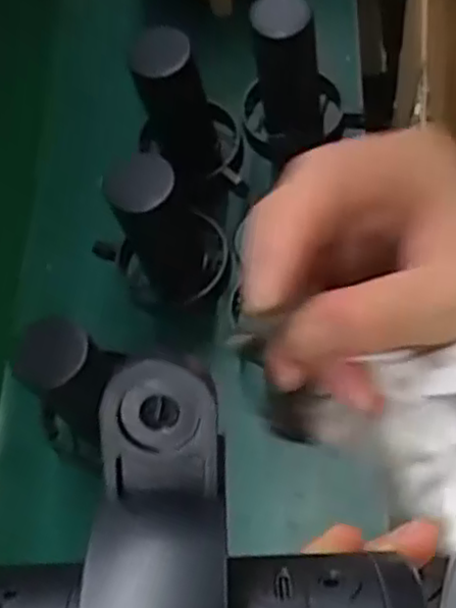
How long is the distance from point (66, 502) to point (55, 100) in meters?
0.565

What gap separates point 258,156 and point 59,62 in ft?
1.271

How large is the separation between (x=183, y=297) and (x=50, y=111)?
486mm

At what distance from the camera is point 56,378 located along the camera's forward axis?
486 mm

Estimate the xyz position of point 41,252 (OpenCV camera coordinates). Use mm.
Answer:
(-277, -73, 1154)

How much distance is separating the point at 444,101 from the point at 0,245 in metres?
0.756

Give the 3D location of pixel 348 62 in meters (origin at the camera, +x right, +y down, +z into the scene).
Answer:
(0.131, -0.255, 0.791)

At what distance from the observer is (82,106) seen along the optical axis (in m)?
0.970

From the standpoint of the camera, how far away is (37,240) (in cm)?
114.6

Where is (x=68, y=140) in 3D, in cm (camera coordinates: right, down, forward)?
(-20.4, -21.1, 101.6)

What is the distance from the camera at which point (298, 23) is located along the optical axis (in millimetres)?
596

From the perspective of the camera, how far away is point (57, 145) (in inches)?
40.61

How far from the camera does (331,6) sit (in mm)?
755

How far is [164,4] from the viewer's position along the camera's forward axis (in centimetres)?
80.8

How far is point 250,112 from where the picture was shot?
69.1 cm

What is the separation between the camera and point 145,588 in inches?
5.63

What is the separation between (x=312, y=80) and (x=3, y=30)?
483 mm

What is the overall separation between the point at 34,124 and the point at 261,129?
0.464 meters
